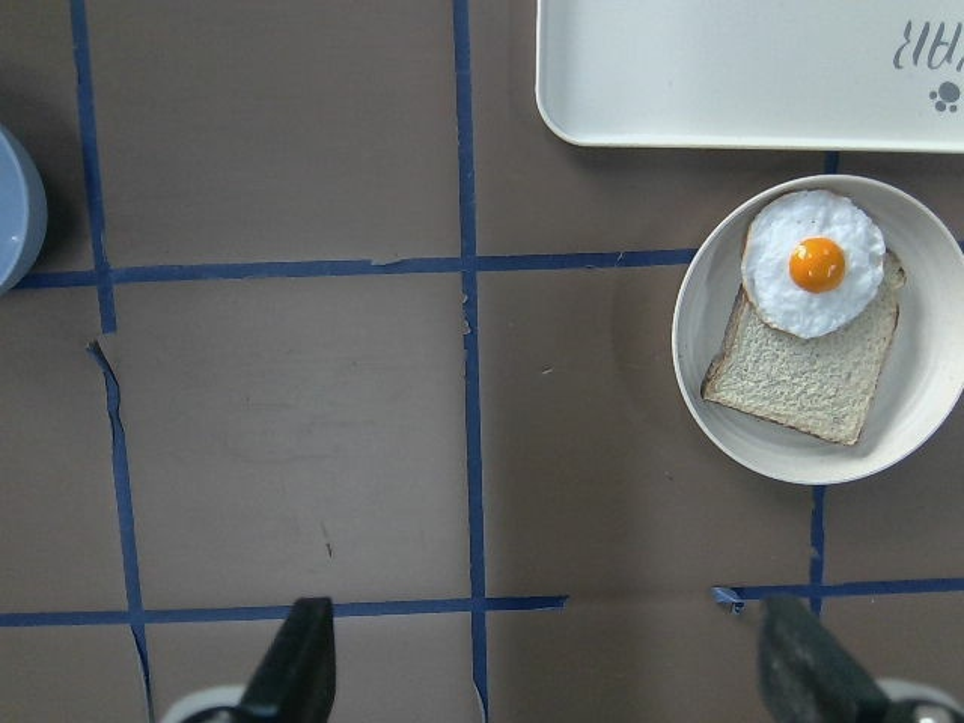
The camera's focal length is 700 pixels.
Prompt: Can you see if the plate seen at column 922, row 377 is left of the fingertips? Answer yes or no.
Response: No

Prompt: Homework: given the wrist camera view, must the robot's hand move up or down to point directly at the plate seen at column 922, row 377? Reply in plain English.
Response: In this camera frame, the fingers aim at the plate seen at column 922, row 377 once they move up.

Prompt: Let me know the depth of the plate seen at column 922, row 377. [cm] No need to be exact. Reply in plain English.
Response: The estimated depth of the plate seen at column 922, row 377 from the camera is 47 cm.

